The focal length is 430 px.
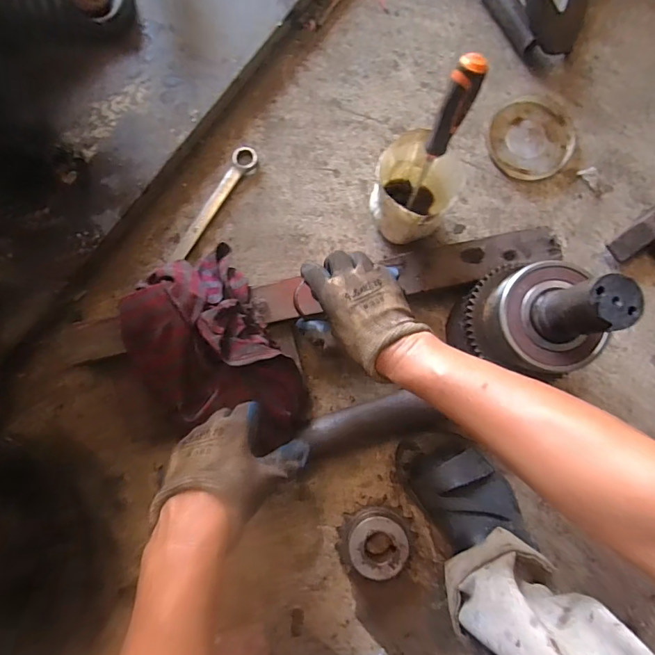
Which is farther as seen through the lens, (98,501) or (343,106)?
(343,106)

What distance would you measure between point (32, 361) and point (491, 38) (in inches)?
30.31

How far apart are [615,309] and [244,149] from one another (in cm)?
48.2

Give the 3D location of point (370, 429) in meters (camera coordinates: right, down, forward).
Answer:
(0.051, 0.122, 0.520)

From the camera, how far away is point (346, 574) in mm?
541

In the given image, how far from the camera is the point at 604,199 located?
59.9 cm

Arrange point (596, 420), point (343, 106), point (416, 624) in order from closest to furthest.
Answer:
point (596, 420)
point (416, 624)
point (343, 106)

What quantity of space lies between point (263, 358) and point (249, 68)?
40.8 centimetres

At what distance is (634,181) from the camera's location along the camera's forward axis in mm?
601

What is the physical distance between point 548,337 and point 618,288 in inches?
3.49

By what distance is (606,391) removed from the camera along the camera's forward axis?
1.863 feet

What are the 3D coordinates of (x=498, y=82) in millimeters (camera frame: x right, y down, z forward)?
(242, -347, 613)

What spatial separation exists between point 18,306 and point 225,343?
30.1 cm

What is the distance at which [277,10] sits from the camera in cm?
58.5

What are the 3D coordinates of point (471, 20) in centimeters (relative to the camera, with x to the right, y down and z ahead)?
(20.6, -44.1, 62.3)

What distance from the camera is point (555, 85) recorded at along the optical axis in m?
0.616

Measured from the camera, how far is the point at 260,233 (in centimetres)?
58.6

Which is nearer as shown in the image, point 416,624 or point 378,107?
point 416,624

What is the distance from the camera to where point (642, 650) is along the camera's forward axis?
0.245 meters

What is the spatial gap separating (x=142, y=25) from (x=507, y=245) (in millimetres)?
564

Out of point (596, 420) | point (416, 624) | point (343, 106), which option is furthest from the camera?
point (343, 106)

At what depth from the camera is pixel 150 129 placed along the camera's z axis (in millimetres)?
568
